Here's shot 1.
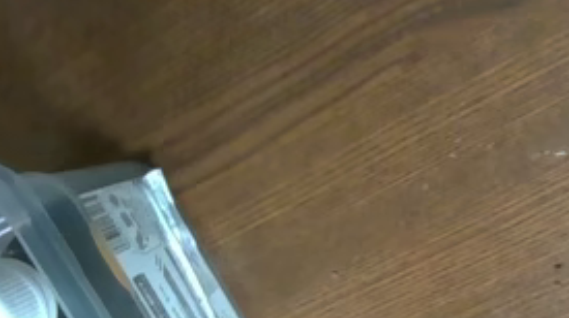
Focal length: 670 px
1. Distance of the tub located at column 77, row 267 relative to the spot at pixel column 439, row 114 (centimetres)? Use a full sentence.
The distance from the spot at pixel column 439, row 114 to the tub located at column 77, row 267 is 14.2 cm.
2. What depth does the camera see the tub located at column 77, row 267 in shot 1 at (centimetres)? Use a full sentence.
The camera is separated from the tub located at column 77, row 267 in shot 1 by 22.0 cm.
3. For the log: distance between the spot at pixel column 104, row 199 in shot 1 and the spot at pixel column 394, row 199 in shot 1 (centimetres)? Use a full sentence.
Taking depth into account, the spot at pixel column 104, row 199 in shot 1 and the spot at pixel column 394, row 199 in shot 1 are 11.0 cm apart.
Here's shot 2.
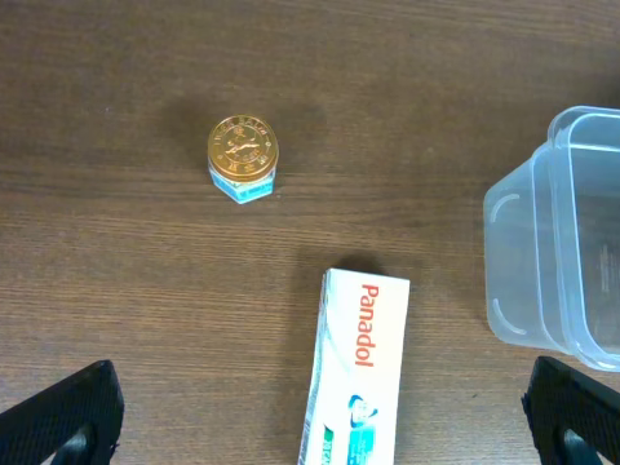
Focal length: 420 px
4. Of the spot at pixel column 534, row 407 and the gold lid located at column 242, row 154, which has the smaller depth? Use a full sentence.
Of the spot at pixel column 534, row 407 and the gold lid located at column 242, row 154, the one in front from the camera's view is the spot at pixel column 534, row 407.
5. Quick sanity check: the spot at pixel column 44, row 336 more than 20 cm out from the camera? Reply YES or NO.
YES
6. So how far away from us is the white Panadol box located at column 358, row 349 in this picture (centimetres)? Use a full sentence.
Judging by eye, the white Panadol box located at column 358, row 349 is 24.0 cm from the camera.
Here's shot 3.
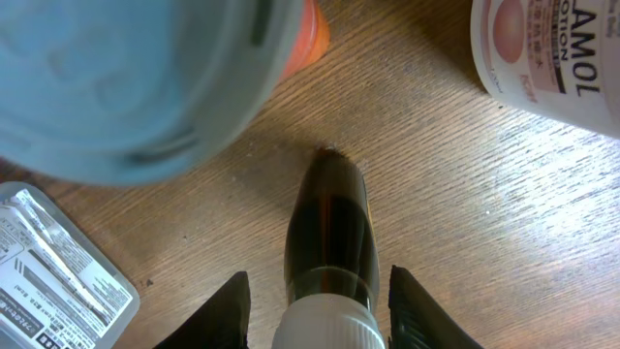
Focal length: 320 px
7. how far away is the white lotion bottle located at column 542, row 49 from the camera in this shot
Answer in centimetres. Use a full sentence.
The image puts the white lotion bottle located at column 542, row 49 at a depth of 8.9 cm.
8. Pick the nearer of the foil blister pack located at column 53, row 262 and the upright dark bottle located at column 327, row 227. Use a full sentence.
In the comparison between the foil blister pack located at column 53, row 262 and the upright dark bottle located at column 327, row 227, the closer to the camera is the upright dark bottle.
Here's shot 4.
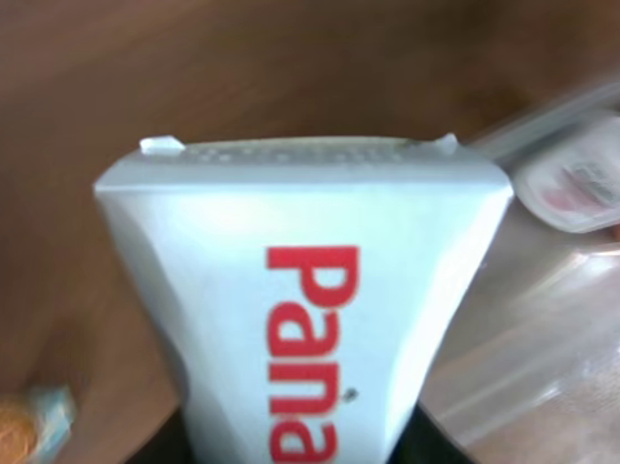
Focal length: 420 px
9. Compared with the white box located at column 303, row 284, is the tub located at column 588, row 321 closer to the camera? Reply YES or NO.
NO
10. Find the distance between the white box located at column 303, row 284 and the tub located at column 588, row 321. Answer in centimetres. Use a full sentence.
From the white box located at column 303, row 284 to the tub located at column 588, row 321 it is 34.8 cm.
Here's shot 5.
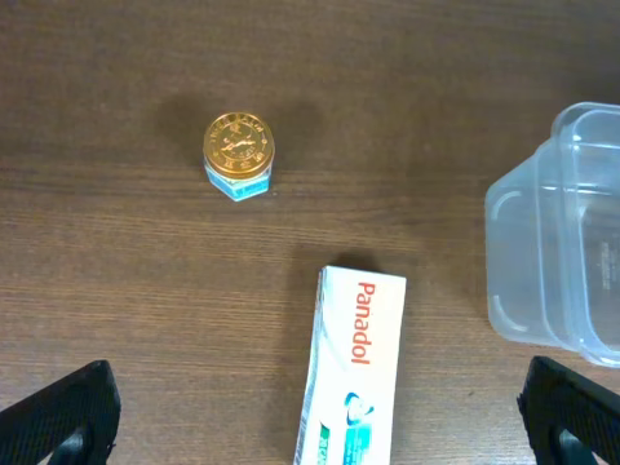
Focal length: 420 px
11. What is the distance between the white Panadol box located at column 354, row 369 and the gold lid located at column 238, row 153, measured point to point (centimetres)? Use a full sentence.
The vector from the white Panadol box located at column 354, row 369 to the gold lid located at column 238, row 153 has a length of 13.9 cm.
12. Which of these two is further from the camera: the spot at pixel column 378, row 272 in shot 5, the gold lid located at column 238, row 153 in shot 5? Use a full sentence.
In terms of distance to the camera, between the spot at pixel column 378, row 272 in shot 5 and the gold lid located at column 238, row 153 in shot 5 the larger belongs to the spot at pixel column 378, row 272 in shot 5.
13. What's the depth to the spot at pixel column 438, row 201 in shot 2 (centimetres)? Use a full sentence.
Judging by eye, the spot at pixel column 438, row 201 in shot 2 is 30.0 cm from the camera.
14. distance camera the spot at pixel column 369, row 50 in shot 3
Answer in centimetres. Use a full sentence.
The spot at pixel column 369, row 50 in shot 3 has a depth from the camera of 14.6 cm.
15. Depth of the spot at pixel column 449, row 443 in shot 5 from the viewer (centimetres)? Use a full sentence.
The camera is separated from the spot at pixel column 449, row 443 in shot 5 by 26.3 cm.
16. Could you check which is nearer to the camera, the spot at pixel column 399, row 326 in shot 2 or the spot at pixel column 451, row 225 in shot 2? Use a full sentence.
Comparing the spot at pixel column 399, row 326 in shot 2 with the spot at pixel column 451, row 225 in shot 2, the nearer to the camera is the spot at pixel column 399, row 326 in shot 2.
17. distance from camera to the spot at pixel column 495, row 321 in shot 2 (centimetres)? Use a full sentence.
The range from the camera to the spot at pixel column 495, row 321 in shot 2 is 27.5 cm.
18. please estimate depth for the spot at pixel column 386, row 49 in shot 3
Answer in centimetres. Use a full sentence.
The distance from the camera to the spot at pixel column 386, row 49 in shot 3 comes out to 14.5 cm.
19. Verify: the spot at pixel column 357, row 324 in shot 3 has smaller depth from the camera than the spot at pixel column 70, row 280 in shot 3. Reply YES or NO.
YES
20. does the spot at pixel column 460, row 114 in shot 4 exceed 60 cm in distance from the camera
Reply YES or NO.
NO
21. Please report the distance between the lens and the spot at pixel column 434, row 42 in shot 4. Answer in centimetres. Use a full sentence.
The camera is separated from the spot at pixel column 434, row 42 in shot 4 by 34.8 cm.
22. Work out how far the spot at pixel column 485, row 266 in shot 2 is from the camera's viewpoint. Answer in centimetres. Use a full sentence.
The spot at pixel column 485, row 266 in shot 2 appears at a camera distance of 29.1 cm.
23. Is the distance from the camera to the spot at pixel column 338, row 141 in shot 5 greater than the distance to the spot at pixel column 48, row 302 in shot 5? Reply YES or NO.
YES
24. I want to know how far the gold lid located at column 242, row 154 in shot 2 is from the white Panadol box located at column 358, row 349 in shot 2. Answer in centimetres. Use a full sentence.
Measured in 3D, the distance from the gold lid located at column 242, row 154 in shot 2 to the white Panadol box located at column 358, row 349 in shot 2 is 13.0 cm.
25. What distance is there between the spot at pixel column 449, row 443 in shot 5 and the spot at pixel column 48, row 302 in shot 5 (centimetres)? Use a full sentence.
The real-world distance between the spot at pixel column 449, row 443 in shot 5 and the spot at pixel column 48, row 302 in shot 5 is approximately 26.5 cm.
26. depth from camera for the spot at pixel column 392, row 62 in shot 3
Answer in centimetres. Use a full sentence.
The image puts the spot at pixel column 392, row 62 in shot 3 at a depth of 14.7 cm.
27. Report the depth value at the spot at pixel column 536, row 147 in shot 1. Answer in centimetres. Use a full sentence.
The spot at pixel column 536, row 147 in shot 1 sits 25.5 cm from the camera.
